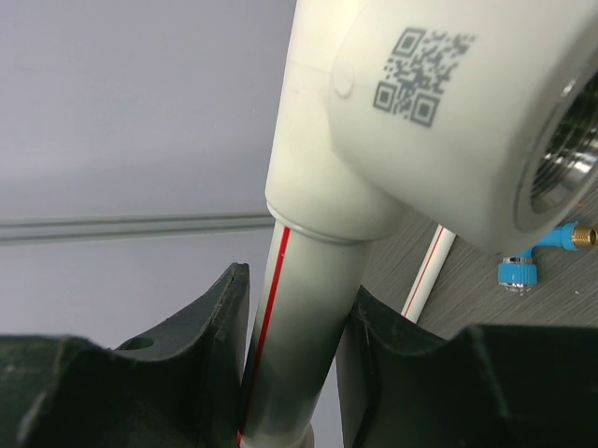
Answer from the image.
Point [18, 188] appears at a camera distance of 53.1 centimetres.
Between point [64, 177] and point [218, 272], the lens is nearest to point [64, 177].
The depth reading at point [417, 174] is 6.3 centimetres.
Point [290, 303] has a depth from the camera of 9.8 centimetres.
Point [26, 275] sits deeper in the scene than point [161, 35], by 8.4 centimetres.
